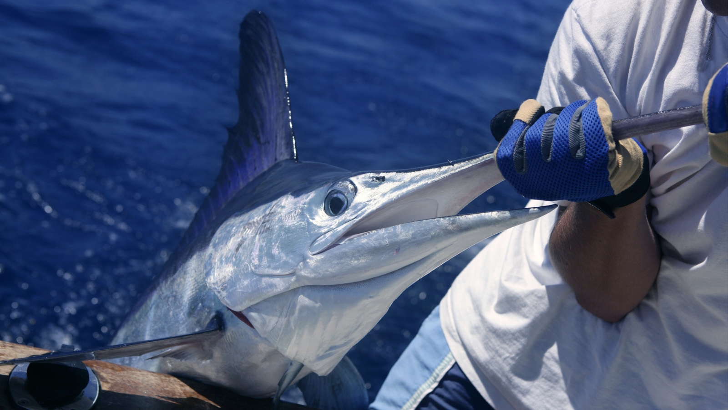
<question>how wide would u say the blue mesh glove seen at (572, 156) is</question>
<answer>approx. 0.10 metres</answer>
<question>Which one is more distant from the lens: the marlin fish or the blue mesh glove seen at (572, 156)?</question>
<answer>the marlin fish</answer>
